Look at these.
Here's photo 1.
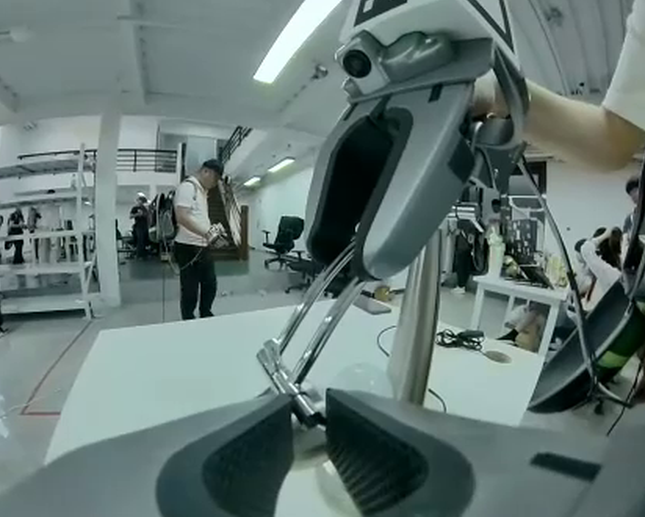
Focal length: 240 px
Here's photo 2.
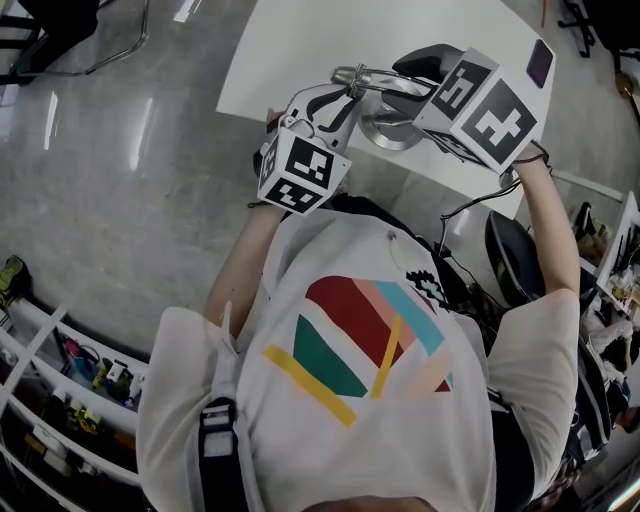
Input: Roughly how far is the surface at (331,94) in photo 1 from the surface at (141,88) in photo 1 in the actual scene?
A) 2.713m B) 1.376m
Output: A) 2.713m
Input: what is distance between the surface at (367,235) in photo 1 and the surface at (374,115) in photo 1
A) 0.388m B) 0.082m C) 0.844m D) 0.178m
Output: B) 0.082m
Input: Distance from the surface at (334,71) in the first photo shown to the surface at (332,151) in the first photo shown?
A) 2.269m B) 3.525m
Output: B) 3.525m
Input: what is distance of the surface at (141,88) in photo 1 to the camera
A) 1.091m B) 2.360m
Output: B) 2.360m
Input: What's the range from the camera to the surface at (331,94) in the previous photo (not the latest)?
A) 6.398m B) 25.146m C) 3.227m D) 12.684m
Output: C) 3.227m
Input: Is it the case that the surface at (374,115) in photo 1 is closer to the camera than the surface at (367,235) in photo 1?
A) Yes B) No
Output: B) No
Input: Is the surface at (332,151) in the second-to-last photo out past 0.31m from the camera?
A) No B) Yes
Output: A) No
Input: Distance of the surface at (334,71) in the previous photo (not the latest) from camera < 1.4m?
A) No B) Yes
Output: A) No
